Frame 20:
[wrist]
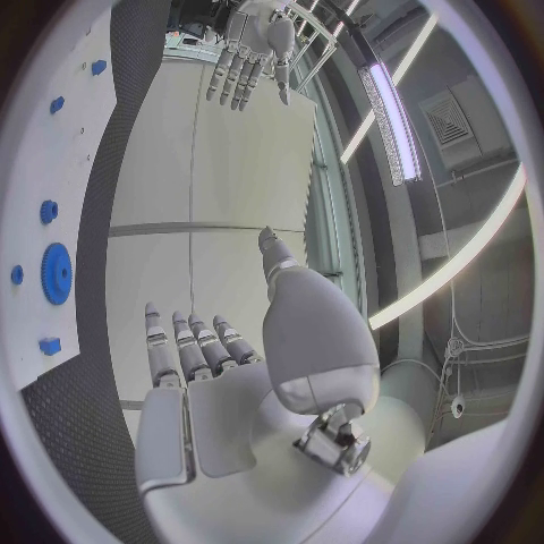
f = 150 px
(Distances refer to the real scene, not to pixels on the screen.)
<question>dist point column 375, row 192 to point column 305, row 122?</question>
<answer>Approximately 1.30 metres.</answer>
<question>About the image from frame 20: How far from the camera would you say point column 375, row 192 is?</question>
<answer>It's about 1.66 metres away.</answer>
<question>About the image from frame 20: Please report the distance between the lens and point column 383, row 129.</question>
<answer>Somewhere near 0.35 metres.</answer>
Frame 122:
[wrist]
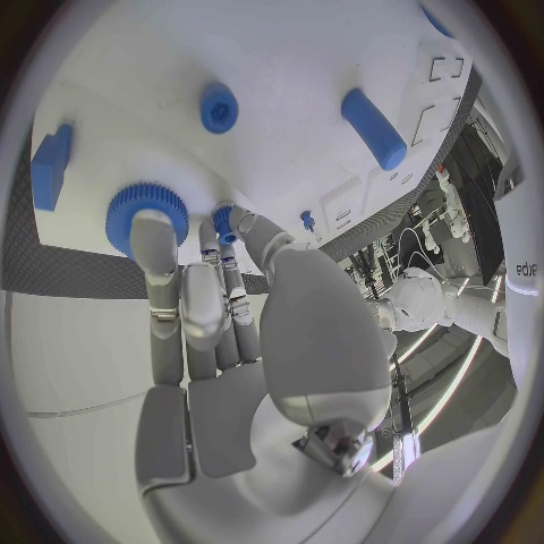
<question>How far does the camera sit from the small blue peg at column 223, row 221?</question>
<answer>The camera is 0.11 metres from the small blue peg at column 223, row 221.</answer>
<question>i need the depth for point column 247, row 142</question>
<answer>0.07 metres from the camera.</answer>
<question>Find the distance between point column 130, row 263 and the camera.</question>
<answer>I'd say 0.12 metres.</answer>
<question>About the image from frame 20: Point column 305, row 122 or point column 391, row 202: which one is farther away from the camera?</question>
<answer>Point column 391, row 202, I'd say.</answer>
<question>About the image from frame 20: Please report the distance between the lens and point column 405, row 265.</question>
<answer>About 1.42 metres.</answer>
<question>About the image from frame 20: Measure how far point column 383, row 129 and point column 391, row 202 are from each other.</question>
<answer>It comes to 1.67 metres.</answer>
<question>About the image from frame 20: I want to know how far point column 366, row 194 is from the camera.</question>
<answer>Looks like 1.78 metres.</answer>
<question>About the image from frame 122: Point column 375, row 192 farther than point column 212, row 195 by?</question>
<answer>About 0.07 metres further away.</answer>
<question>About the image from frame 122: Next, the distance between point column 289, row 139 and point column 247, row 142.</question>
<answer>Looks like 0.03 metres.</answer>
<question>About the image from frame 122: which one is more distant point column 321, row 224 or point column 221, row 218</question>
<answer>point column 321, row 224</answer>
